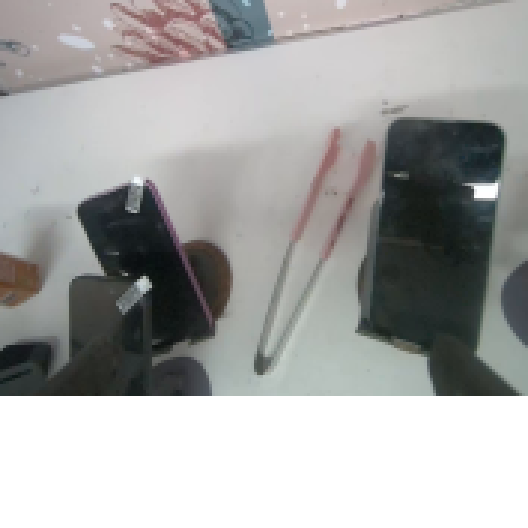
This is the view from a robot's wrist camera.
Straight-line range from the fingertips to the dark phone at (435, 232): 6.4 inches.
